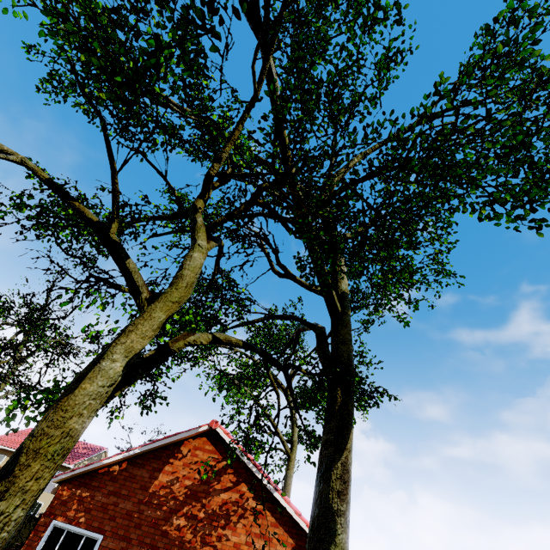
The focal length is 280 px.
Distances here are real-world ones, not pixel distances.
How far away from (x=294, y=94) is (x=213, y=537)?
13.0m

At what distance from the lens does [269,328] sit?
3597 cm

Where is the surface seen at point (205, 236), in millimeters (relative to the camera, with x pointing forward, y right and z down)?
(5227, -1315, -727)

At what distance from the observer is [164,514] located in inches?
384

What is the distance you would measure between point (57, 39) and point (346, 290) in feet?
54.1

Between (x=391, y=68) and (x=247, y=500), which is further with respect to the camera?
(x=391, y=68)

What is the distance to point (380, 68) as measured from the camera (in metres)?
12.9

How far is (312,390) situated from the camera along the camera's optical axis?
9.05 metres

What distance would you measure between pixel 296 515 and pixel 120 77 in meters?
12.6

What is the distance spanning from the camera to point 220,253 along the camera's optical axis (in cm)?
823

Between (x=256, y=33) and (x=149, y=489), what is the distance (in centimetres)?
1505

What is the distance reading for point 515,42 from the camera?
697 cm

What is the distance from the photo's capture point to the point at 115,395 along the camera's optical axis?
10.1 ft

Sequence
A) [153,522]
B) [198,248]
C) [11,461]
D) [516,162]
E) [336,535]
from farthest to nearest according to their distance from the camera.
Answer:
[153,522] > [516,162] > [336,535] > [198,248] > [11,461]

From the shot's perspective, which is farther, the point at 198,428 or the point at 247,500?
the point at 198,428

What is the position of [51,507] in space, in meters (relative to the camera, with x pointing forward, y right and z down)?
(9.92, -8.08, 8.39)

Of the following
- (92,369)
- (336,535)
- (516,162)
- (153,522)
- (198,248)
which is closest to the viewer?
(92,369)

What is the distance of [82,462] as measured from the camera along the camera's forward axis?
119 feet

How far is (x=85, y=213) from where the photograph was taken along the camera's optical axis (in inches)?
189

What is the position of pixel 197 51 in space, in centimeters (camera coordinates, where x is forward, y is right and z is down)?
(658, -186, -536)

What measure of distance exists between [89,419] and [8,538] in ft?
2.87

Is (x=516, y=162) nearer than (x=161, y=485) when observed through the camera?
Yes

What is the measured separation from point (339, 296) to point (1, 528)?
9124 millimetres
